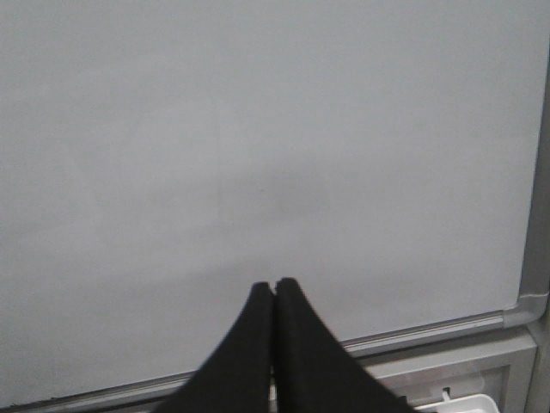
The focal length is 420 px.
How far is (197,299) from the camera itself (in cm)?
28.9

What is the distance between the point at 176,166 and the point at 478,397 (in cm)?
35.1

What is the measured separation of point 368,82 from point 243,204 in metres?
0.097

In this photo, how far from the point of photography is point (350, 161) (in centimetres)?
23.8

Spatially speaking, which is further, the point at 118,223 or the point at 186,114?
the point at 118,223

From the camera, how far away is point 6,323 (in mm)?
288

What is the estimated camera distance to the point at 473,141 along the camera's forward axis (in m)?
0.236

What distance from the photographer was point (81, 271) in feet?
0.876

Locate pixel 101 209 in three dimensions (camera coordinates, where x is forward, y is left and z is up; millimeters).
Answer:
(243, 101, -7)

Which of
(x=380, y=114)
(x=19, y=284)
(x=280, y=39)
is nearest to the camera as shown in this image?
(x=280, y=39)

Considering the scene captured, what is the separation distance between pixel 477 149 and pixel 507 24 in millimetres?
66

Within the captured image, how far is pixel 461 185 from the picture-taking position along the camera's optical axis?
25.2cm

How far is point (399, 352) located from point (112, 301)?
0.235 meters

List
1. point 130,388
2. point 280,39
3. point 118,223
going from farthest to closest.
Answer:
1. point 130,388
2. point 118,223
3. point 280,39

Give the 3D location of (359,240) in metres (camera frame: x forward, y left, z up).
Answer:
(0.271, -0.052, -0.028)

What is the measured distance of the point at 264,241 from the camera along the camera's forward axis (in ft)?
0.871

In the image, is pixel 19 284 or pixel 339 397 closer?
pixel 339 397

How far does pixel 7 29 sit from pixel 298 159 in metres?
0.149

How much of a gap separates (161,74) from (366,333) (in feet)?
0.775

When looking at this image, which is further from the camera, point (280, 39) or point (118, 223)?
point (118, 223)

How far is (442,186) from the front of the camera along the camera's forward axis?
25.2 centimetres

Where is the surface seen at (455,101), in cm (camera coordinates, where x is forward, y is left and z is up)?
(22.3, -9.3, 5.0)

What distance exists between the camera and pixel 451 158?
0.792 ft
